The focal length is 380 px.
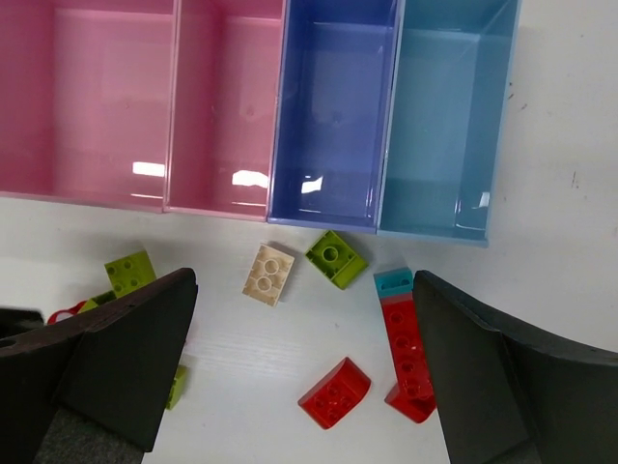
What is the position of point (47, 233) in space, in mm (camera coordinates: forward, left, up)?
(352, 253, -4)

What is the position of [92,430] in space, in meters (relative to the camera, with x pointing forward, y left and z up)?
(0.083, 0.050, -0.045)

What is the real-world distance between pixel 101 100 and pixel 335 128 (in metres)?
0.210

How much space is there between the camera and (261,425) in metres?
0.352

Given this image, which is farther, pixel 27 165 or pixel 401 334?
pixel 27 165

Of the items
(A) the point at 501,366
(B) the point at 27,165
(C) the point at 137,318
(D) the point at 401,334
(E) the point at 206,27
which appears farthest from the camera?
(B) the point at 27,165

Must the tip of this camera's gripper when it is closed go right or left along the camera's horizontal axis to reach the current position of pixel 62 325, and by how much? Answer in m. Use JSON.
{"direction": "left", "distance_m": 0.055}

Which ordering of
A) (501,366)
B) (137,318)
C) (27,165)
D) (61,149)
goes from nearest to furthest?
(501,366) → (137,318) → (27,165) → (61,149)

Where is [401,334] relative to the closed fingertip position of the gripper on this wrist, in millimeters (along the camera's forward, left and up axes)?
(83, -57, -46)

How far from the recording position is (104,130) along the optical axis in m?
0.336

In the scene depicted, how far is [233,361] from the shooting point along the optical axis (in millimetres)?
348

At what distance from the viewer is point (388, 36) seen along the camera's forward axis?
297 millimetres

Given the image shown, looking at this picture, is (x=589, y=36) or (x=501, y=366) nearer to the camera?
(x=501, y=366)

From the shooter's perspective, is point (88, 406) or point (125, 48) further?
point (125, 48)

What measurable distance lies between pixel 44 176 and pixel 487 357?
1.267ft

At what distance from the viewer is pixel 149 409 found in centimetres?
11.0

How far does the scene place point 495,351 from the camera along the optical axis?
80mm

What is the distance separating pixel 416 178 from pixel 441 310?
0.717 ft

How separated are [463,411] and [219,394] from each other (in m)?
0.306

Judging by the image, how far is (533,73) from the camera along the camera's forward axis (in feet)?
0.999

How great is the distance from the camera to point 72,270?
35.4cm

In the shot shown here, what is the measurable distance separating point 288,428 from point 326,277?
154mm

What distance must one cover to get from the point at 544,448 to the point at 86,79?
1.315 ft

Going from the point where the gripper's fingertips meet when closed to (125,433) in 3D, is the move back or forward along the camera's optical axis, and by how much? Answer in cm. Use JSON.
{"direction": "back", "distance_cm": 5.2}

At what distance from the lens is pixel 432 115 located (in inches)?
12.26

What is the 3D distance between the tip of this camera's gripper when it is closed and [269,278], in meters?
0.174

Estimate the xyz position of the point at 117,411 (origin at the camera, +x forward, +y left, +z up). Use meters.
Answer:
(0.093, 0.050, -0.045)
